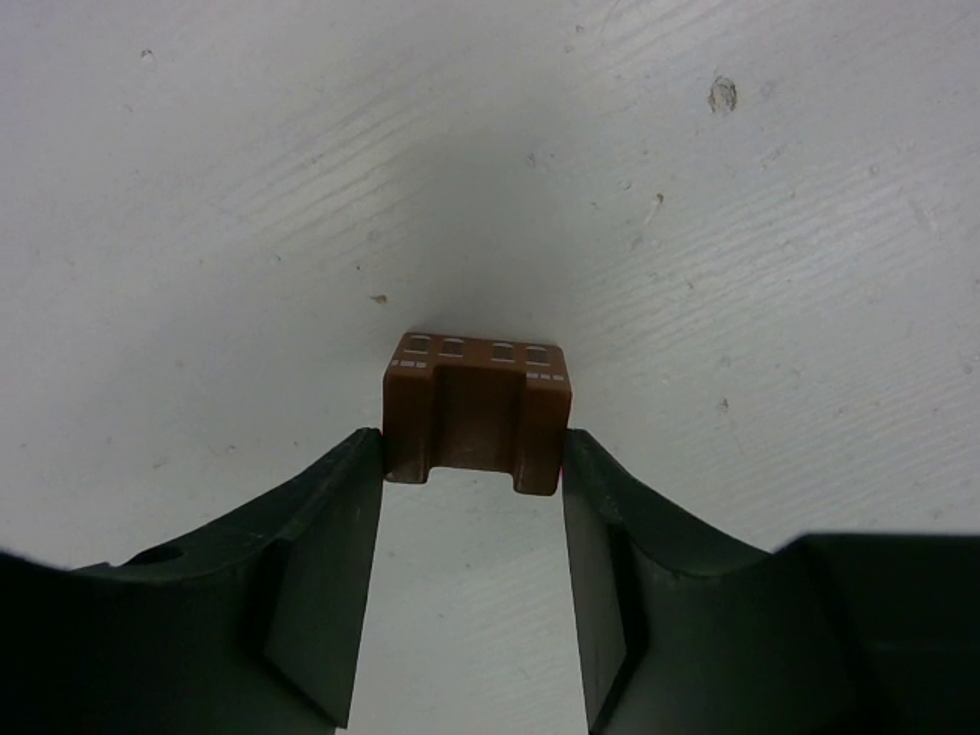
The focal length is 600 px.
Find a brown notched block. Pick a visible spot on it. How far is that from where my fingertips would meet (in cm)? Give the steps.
Where the fingertips would meet: pixel (466, 471), depth ≈ 14.8 cm
Brown notched block: pixel (478, 406), depth ≈ 15.1 cm
Ahead = object depth − fingertip depth = 15.1 − 14.8 = 0.3 cm
Right of the fingertips ≈ 0.3 cm
Down from the fingertips ≈ -1.6 cm
Distance = √(ahead² + right² + down²) = √(0.3² + 0.3² + (-1.6)²) = 1.7 cm
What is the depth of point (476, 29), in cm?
13.8
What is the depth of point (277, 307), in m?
0.167
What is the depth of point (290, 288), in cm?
16.5
